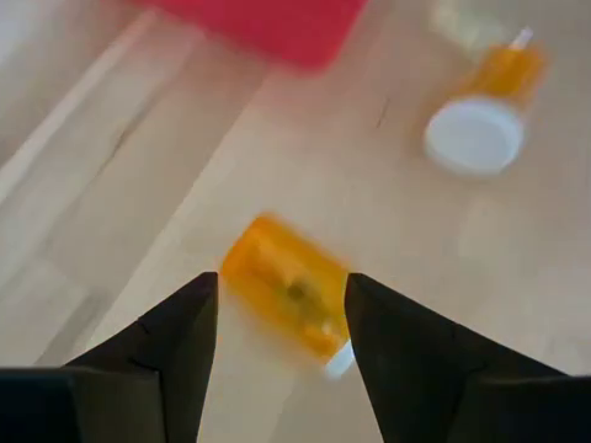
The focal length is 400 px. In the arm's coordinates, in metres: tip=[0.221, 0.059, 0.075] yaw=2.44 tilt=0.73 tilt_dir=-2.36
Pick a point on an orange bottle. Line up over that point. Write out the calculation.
Orange bottle: pixel (285, 276)
Spot straight below the gripper: (253, 334)
Error right in the picture ≈ 0.012 m
Error up in the picture ≈ 0.023 m
Picture right, in the arm's axes = (cos(yaw), sin(yaw)) = (cos(2.44), sin(2.44)) = (-0.764, 0.645)
Picture up, in the arm's axes = (-sin(yaw), cos(yaw)) = (-0.645, -0.764)
Move = error right · picture right + error up · picture up = 0.012 · (-0.764, 0.645) + 0.023 · (-0.645, -0.764) = (-0.024, -0.010) m
Goal = tip + move = (0.221, 0.059) + (-0.024, -0.010) = (0.197, 0.049) m
Distance to move = √((-0.024)² + (-0.010)²) = 0.026 m
Already lined up (within 0.02 m)? 0.026 ≥ 0.02, so no
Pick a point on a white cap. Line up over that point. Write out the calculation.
White cap: pixel (477, 127)
Spot straight below the gripper: (253, 334)
Error right in the picture ≈ 0.117 m
Error up in the picture ≈ 0.103 m
Picture right, in the arm's axes = (cos(yaw), sin(yaw)) = (cos(2.44), sin(2.44)) = (-0.764, 0.645)
Picture up, in the arm's axes = (-sin(yaw), cos(yaw)) = (-0.645, -0.764)
Move = error right · picture right + error up · picture up = 0.117 · (-0.764, 0.645) + 0.103 · (-0.645, -0.764) = (-0.156, -0.003) m
Goal = tip + move = (0.221, 0.059) + (-0.156, -0.003) = (0.065, 0.056) m
Distance to move = √((-0.156)² + (-0.003)²) = 0.156 m
Already lined up (within 0.02 m)? 0.156 ≥ 0.02, so no
